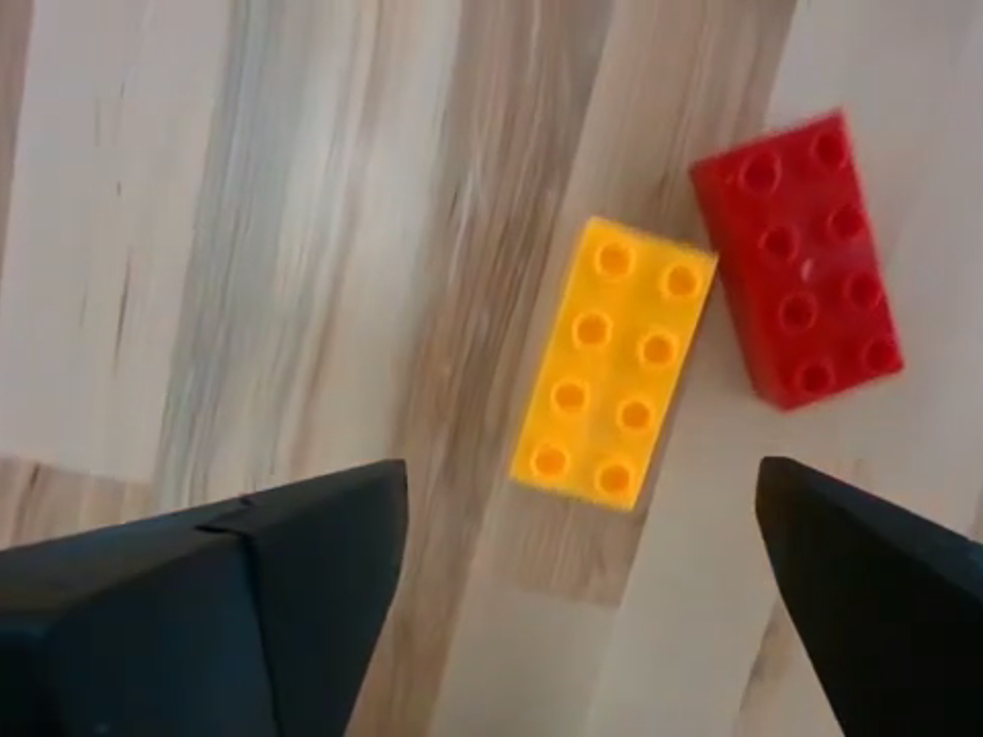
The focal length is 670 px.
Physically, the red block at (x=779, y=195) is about 2.4 in in length.
